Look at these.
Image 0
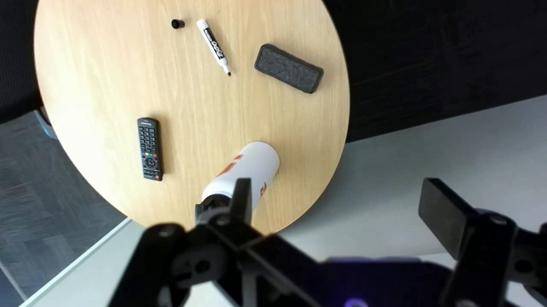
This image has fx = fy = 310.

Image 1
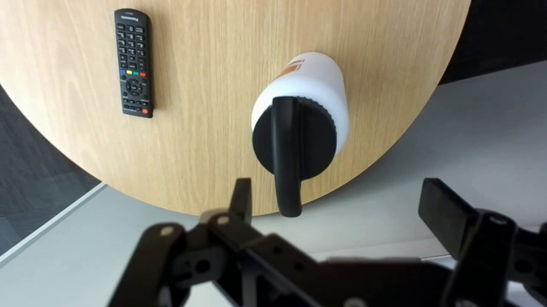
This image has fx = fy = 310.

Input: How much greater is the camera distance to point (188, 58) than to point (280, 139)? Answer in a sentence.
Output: I'd say 26.7 cm.
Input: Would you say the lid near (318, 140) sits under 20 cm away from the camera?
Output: No.
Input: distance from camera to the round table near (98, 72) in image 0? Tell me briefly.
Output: 72.4 cm.
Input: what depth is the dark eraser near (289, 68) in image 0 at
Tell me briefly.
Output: About 59.1 cm from the camera.
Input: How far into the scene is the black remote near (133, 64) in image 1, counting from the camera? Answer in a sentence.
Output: The black remote near (133, 64) in image 1 sits about 47.3 cm away.
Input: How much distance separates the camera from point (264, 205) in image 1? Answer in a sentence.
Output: That's 58.6 cm.
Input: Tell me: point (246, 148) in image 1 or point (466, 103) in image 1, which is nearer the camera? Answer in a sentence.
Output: Point (246, 148) in image 1 is nearer the lens.
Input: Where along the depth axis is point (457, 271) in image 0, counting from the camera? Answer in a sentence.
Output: The depth is 8.0 cm.
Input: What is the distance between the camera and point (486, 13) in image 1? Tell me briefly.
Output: About 104.7 cm.
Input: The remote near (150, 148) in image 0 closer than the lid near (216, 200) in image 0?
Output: No.
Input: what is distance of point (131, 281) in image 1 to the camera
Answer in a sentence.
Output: It's 8.5 cm away.
